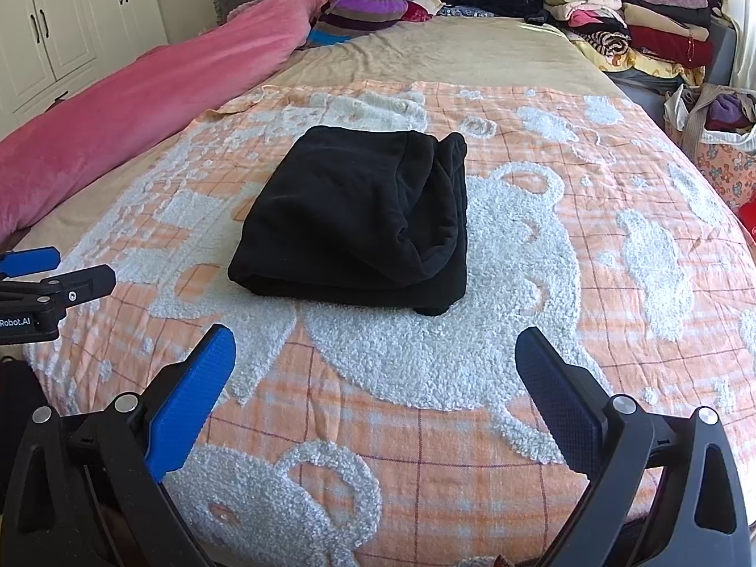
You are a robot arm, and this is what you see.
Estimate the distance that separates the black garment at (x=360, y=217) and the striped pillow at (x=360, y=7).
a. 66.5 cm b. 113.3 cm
b
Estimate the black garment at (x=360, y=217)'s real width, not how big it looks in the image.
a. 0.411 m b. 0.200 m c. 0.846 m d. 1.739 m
b
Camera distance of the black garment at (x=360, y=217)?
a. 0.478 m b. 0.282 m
b
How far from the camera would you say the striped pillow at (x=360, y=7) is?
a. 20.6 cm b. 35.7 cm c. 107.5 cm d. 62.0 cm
c
